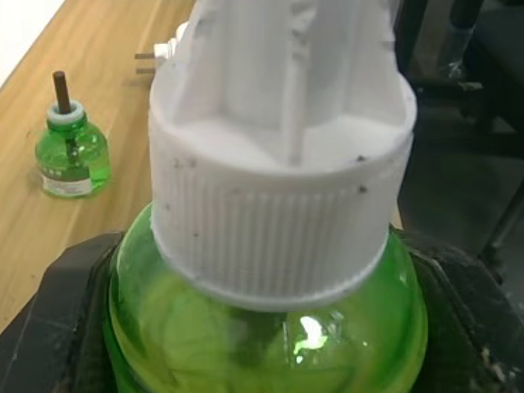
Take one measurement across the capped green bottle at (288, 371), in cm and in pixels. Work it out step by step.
Actual span ≈ 3.8 cm
Edges: (109, 351), (413, 385)
Span in the image = √((413 - 109)² + (385 - 351)²) = 306 px
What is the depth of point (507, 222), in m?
1.058
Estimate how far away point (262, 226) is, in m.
0.056
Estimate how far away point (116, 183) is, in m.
0.339
